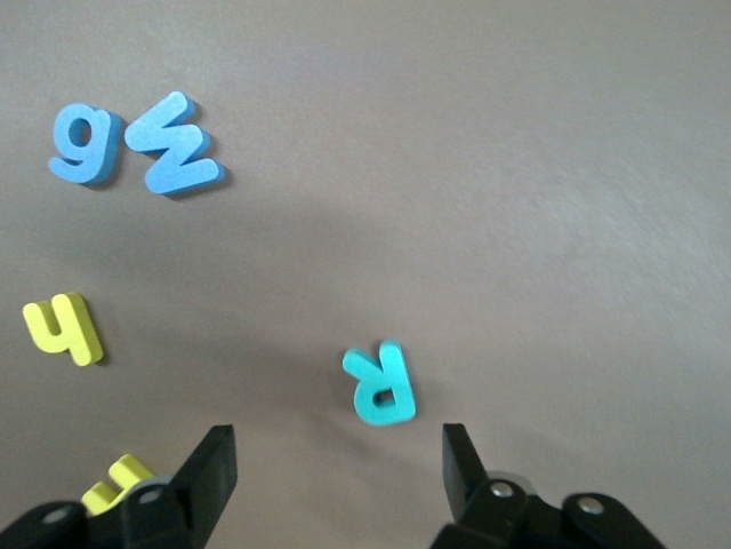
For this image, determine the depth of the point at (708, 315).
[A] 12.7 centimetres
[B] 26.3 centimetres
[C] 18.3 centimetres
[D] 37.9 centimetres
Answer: [C] 18.3 centimetres
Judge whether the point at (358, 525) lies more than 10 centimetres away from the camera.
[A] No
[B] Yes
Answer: [B] Yes
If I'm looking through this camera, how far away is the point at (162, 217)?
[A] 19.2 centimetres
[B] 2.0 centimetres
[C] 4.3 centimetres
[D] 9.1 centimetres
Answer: [A] 19.2 centimetres
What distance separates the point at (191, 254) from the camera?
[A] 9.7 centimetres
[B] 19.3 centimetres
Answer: [B] 19.3 centimetres
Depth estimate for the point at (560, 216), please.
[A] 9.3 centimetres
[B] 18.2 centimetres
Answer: [B] 18.2 centimetres
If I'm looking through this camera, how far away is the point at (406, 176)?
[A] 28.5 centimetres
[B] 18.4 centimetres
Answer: [B] 18.4 centimetres
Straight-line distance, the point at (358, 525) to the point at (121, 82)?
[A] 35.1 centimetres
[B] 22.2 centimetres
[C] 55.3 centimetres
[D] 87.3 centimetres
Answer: [B] 22.2 centimetres
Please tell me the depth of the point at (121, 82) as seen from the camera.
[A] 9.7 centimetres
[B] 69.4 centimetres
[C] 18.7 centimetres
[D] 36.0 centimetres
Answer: [C] 18.7 centimetres
